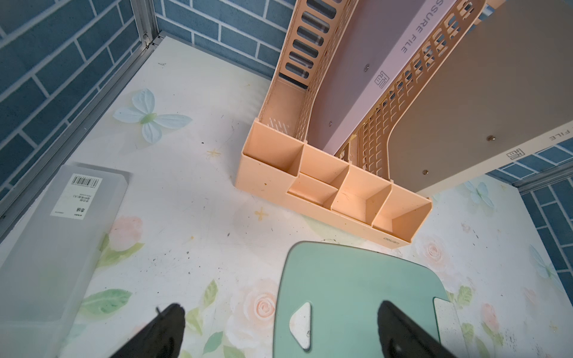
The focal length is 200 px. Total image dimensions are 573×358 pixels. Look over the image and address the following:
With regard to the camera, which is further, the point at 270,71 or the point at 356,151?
the point at 270,71

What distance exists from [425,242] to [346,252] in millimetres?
204

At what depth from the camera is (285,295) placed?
302 mm

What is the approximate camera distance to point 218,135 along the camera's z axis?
1.264ft

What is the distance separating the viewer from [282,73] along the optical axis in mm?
513

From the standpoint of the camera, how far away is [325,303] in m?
0.314

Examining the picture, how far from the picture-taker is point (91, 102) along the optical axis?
0.392 m

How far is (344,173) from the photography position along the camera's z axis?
322mm

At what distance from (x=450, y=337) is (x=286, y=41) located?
569mm

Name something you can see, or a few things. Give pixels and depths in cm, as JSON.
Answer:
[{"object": "box", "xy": [62, 233], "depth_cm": 23.6}]

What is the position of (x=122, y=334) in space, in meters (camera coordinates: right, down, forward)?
(-0.184, 0.155, 0.234)

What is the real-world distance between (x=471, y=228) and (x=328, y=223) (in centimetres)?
41.2

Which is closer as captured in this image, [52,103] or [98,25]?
[52,103]

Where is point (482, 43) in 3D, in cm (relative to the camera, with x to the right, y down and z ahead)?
(31.6, -21.7, 31.5)

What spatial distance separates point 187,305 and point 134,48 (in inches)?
21.82

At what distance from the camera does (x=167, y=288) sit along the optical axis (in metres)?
0.264

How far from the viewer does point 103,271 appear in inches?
9.92
